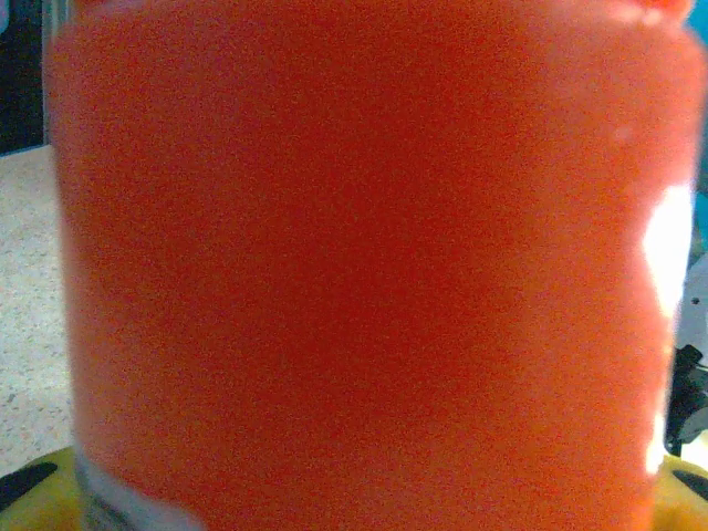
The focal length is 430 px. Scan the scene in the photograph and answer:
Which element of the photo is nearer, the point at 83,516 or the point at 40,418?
the point at 83,516

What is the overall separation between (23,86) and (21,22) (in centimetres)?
8.0

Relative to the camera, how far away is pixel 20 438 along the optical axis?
0.878 feet

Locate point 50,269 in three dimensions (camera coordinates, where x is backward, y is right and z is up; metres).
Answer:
(-0.406, -0.289, -0.004)

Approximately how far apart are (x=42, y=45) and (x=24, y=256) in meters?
0.363

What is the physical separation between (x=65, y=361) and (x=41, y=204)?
26.4cm

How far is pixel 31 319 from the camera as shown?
35.0cm

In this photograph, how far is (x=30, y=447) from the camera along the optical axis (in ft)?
0.870

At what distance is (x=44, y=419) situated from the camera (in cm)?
28.3

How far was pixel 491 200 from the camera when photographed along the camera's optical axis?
0.052 m

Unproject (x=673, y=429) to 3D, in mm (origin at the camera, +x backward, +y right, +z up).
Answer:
(-339, 254, -131)

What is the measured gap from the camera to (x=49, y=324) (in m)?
0.350

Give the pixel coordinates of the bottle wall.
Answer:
(365, 266)

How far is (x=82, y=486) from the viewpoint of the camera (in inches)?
2.37

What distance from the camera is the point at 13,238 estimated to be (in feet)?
1.399

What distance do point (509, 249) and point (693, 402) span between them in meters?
0.388

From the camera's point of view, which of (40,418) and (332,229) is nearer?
(332,229)

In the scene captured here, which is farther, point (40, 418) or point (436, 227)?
point (40, 418)
